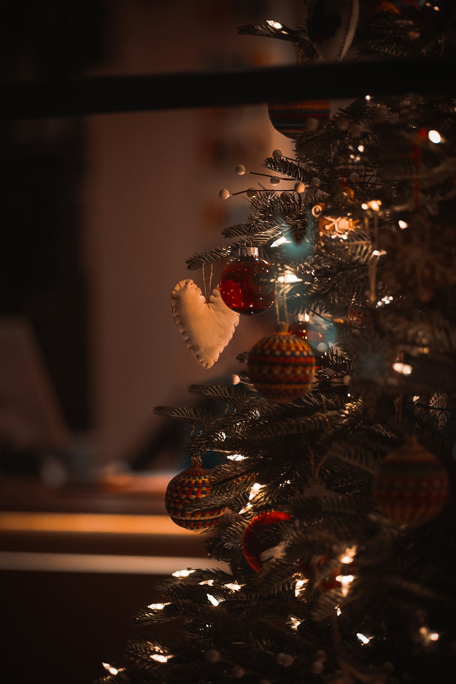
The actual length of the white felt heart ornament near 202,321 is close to 4.0 inches.
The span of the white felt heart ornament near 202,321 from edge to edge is 2.7 inches.
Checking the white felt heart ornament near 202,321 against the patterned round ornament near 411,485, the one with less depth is the patterned round ornament.
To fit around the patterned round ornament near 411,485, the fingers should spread 3.2 inches.
